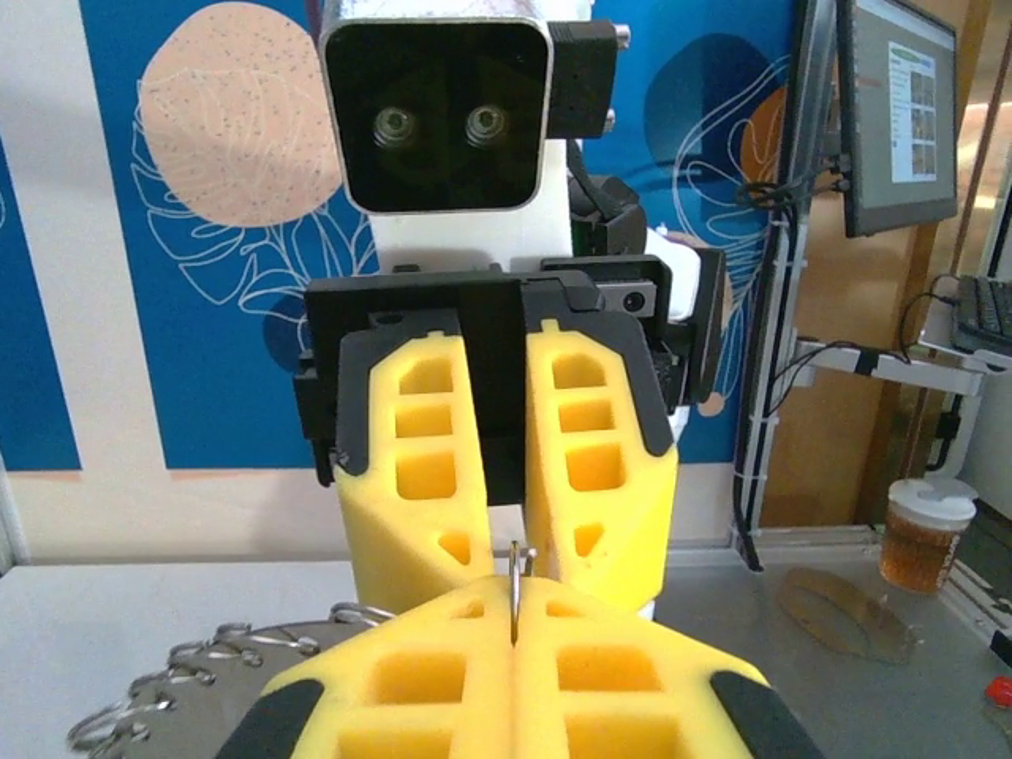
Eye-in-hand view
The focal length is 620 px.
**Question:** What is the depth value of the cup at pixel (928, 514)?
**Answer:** 75 centimeters.

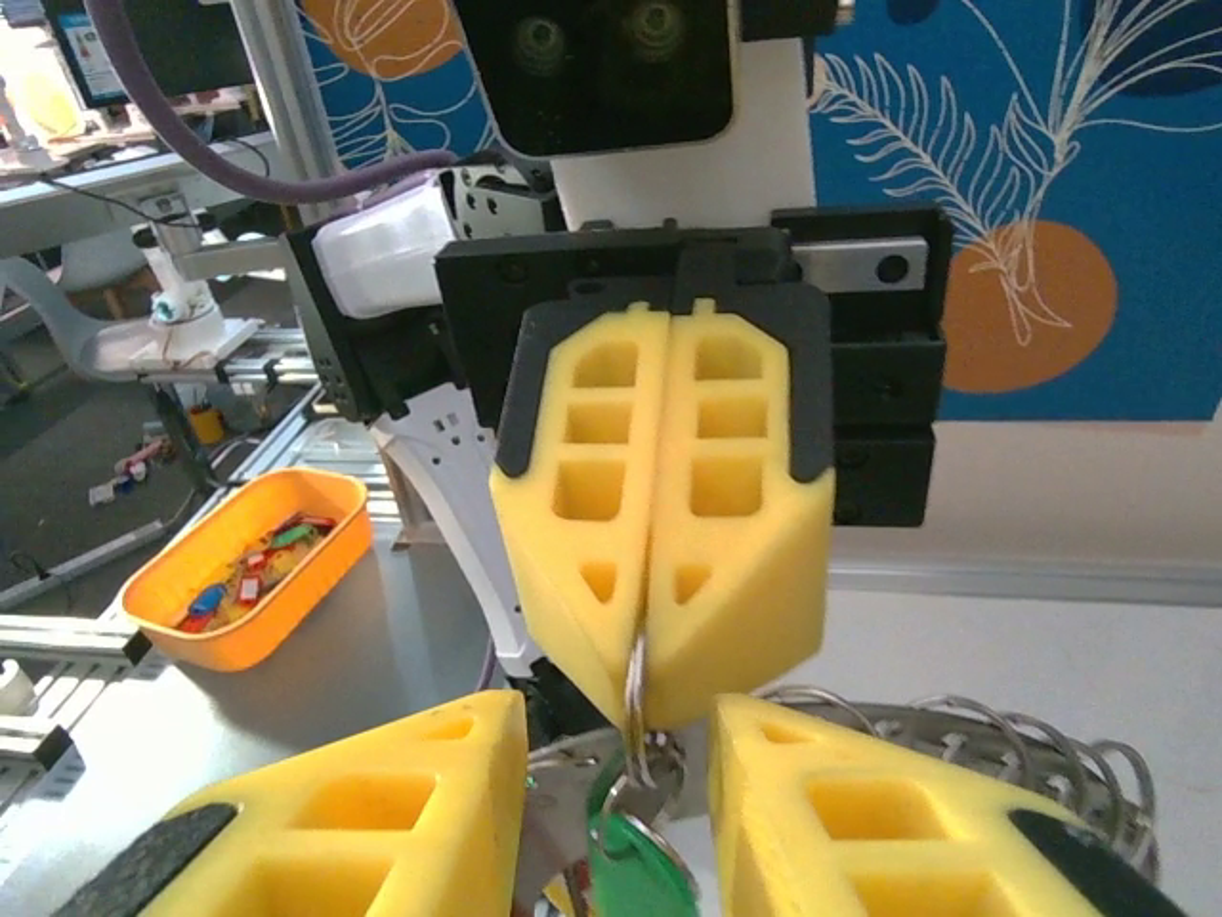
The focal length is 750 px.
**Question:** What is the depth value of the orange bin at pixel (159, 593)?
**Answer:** 75 centimeters.

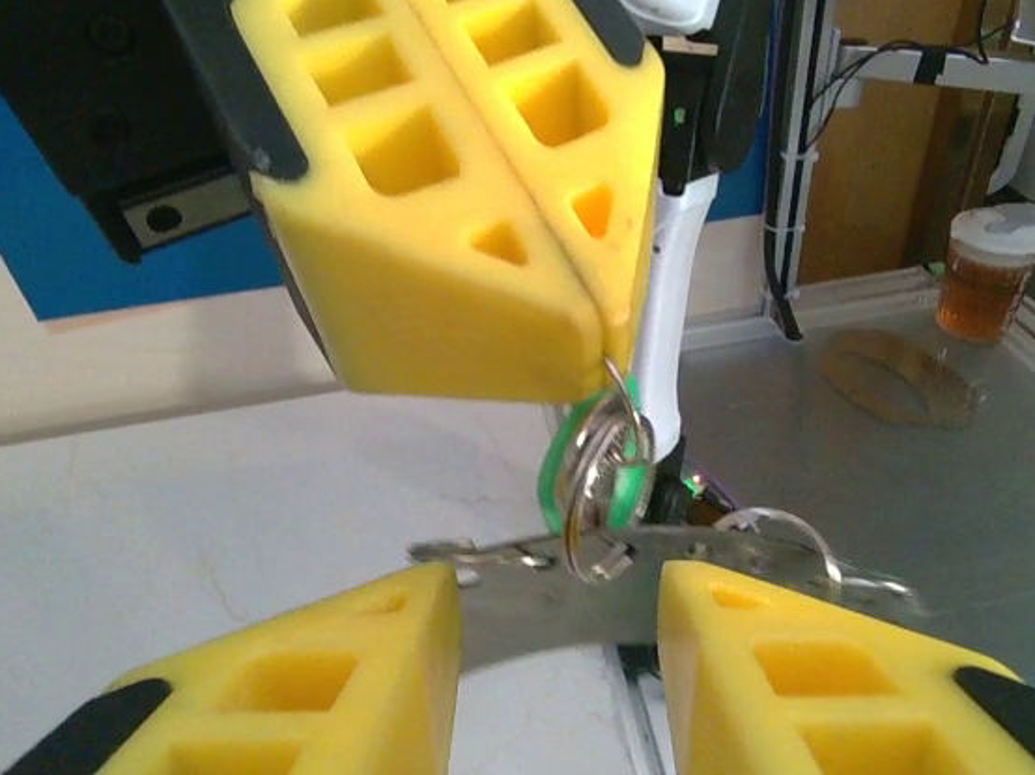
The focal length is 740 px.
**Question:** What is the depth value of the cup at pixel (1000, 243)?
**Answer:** 73 centimeters.

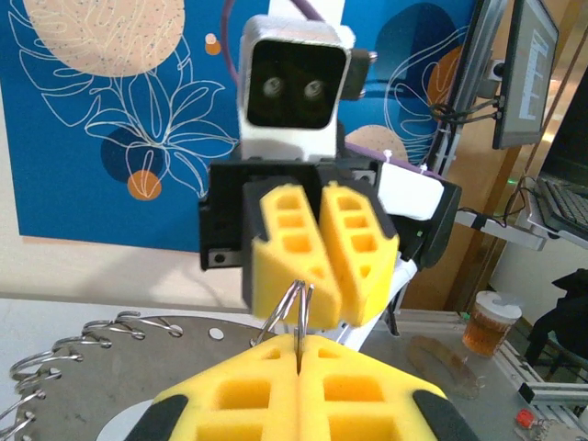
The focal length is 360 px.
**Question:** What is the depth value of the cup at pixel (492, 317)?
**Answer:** 75 centimeters.

